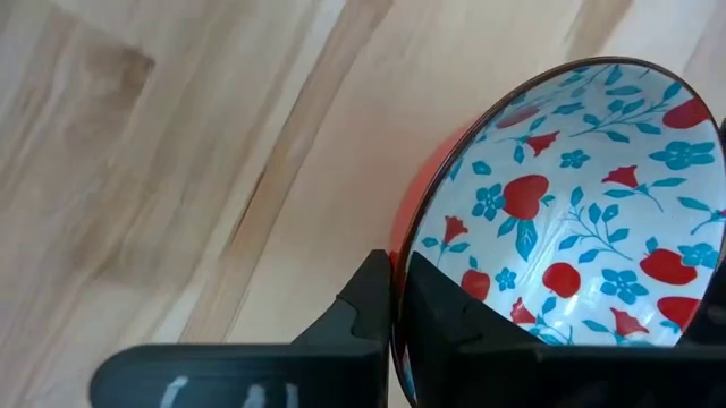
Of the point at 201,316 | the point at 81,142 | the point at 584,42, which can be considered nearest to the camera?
the point at 81,142

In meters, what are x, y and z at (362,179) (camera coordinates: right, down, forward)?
(-0.001, -0.011, 0.151)

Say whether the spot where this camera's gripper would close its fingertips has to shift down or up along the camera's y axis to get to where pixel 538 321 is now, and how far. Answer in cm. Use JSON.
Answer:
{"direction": "down", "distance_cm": 2.9}

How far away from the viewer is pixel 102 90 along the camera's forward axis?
0.375 feet

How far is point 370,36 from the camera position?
0.461ft

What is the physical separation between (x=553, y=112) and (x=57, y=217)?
0.170m

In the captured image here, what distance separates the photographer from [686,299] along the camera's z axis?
5.68 inches

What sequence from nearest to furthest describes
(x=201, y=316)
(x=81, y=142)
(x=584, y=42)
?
(x=81, y=142) → (x=201, y=316) → (x=584, y=42)

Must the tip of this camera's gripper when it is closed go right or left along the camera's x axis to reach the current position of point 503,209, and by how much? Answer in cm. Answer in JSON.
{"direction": "right", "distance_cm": 4.6}

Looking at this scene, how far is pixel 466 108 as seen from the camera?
161mm

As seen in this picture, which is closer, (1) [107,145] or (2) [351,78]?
(1) [107,145]

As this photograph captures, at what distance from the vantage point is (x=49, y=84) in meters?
0.110

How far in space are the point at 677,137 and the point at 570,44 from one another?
0.069 metres

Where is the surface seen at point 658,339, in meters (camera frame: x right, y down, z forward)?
(0.117, 0.053, 0.145)

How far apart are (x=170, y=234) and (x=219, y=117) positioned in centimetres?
4.5

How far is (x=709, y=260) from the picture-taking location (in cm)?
14.2

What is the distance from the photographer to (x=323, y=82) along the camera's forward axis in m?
0.138

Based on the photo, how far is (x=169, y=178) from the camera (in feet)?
0.413

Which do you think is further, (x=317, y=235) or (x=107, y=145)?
(x=317, y=235)

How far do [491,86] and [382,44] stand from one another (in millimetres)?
55

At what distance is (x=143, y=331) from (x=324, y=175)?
8.8 cm

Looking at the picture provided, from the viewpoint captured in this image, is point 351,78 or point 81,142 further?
point 351,78

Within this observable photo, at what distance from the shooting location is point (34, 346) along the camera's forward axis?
0.122 meters

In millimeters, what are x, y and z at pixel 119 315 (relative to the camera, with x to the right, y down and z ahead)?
(-87, 38, 129)

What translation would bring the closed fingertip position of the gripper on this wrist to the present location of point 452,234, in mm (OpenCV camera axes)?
(23, -9, 31)

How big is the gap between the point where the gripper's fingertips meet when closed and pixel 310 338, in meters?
0.054
